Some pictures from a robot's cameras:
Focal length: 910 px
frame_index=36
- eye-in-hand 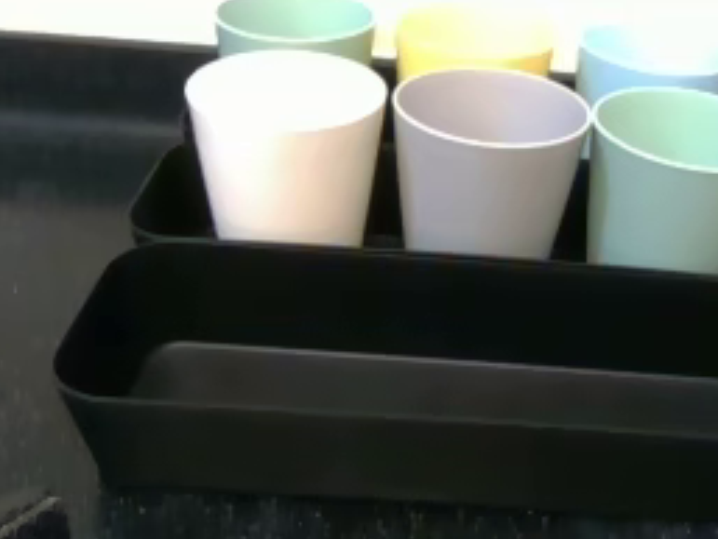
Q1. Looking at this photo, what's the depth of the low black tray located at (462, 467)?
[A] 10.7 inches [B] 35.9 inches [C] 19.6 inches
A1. [A]

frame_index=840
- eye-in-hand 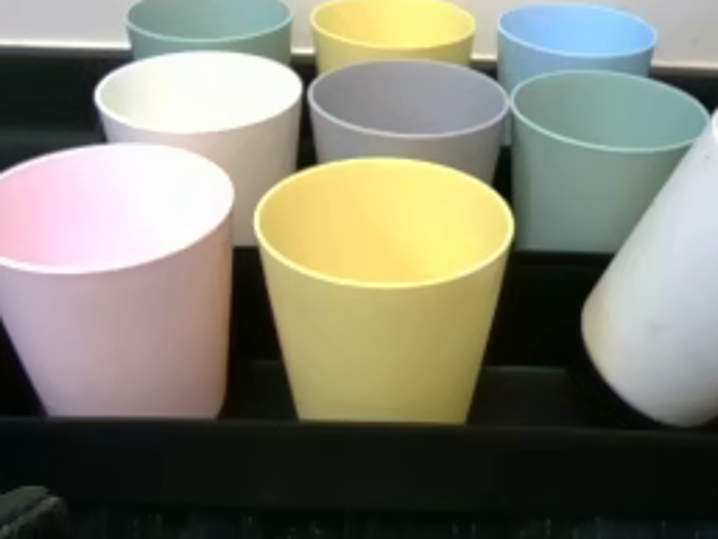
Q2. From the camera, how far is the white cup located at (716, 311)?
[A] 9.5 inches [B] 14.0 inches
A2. [A]

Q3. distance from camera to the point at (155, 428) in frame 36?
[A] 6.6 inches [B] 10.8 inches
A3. [B]

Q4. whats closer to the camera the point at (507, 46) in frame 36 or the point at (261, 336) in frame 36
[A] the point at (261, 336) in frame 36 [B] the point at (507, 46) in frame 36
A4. [A]

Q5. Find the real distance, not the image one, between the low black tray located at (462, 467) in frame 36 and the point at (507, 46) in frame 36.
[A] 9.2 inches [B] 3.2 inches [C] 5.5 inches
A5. [A]

